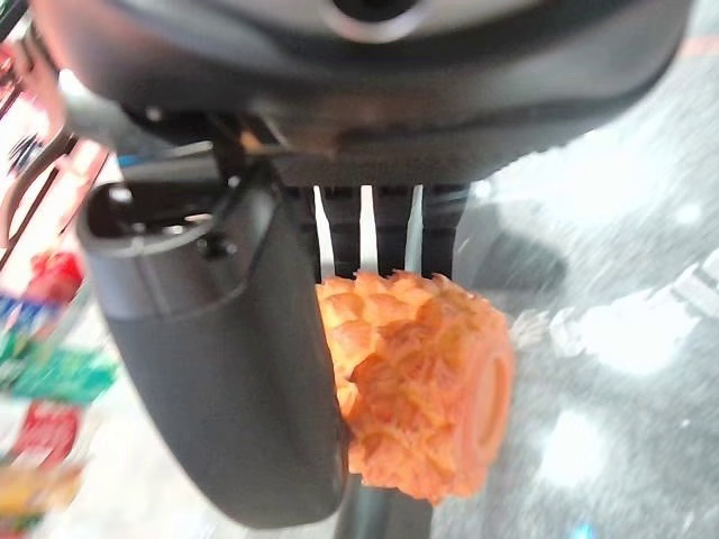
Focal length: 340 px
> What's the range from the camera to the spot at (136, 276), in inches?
1.7 in
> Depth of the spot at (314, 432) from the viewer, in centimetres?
6.7 cm
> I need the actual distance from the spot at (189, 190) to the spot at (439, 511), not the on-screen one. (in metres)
0.172 m
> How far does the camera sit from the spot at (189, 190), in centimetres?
5.2 cm
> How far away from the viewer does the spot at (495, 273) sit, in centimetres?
18.4 cm
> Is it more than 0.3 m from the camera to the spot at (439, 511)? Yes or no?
No
